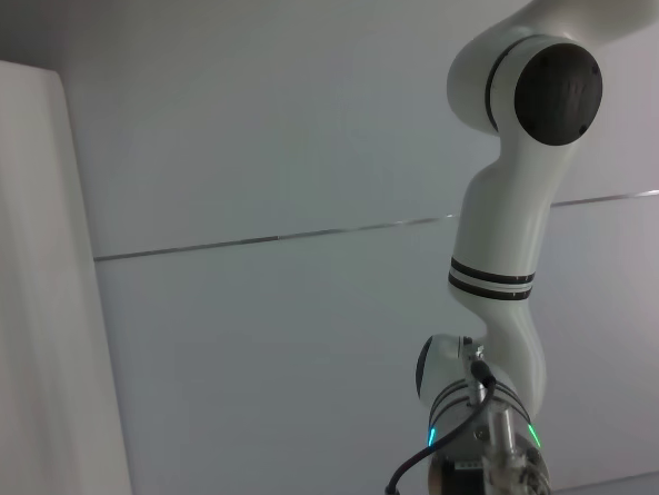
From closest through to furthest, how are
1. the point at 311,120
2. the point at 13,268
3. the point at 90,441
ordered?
the point at 13,268
the point at 90,441
the point at 311,120

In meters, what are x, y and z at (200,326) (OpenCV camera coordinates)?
(-0.156, 0.096, 0.817)

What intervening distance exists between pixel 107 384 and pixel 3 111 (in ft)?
1.206

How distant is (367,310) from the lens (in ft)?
2.754

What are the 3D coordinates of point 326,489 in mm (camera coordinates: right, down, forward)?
(-4, 315, 877)

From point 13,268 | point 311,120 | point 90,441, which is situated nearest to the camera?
point 13,268

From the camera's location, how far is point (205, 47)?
748 mm

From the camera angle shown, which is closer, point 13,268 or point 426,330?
point 13,268

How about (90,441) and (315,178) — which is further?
(315,178)

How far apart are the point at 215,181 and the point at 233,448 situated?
337 mm

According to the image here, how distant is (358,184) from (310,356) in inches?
8.79

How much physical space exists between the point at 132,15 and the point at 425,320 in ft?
1.606

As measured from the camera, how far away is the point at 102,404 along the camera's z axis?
0.730 meters

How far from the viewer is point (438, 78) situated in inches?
31.19

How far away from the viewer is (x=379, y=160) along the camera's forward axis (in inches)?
31.65

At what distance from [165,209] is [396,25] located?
339 millimetres

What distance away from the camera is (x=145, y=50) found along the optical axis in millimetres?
738

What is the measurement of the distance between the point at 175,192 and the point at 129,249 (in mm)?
86

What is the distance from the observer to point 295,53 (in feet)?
2.505

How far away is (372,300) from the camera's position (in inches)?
32.98

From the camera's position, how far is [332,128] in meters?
0.788

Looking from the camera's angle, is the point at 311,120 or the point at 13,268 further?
the point at 311,120

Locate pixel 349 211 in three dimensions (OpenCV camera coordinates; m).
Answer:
(0.024, -0.043, 0.813)
